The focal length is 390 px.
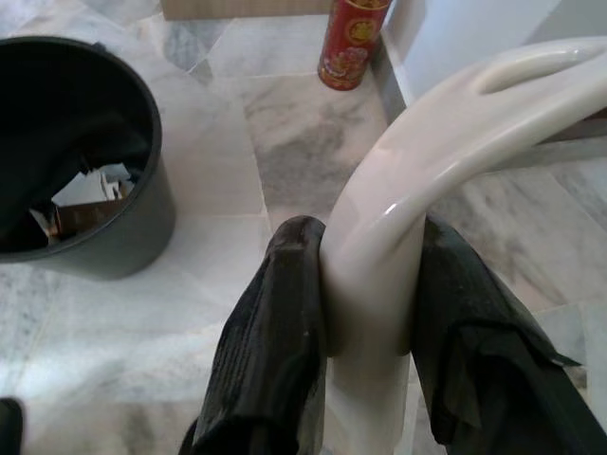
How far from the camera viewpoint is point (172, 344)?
0.639 m

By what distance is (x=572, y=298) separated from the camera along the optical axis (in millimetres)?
783

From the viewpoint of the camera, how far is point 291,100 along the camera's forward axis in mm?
839

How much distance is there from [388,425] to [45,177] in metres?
0.712

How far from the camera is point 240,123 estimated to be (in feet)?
2.633

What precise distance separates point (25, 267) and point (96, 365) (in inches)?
8.24

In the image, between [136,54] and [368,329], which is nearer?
[368,329]

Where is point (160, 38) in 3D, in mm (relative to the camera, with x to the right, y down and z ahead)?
(-316, -409, 854)

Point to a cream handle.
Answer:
(446, 142)

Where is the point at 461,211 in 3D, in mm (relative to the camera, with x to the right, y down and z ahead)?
(335, -21, 808)

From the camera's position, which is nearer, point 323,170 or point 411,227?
point 411,227

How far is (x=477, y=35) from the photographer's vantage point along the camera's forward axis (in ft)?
1.845

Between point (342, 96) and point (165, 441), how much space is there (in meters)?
0.742

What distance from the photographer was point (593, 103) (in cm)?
6.0

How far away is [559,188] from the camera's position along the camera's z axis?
86.5 cm

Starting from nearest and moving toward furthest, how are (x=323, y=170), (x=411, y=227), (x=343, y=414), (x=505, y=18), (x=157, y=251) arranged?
(x=411, y=227) < (x=343, y=414) < (x=505, y=18) < (x=157, y=251) < (x=323, y=170)

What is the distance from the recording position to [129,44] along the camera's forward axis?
83.9 cm
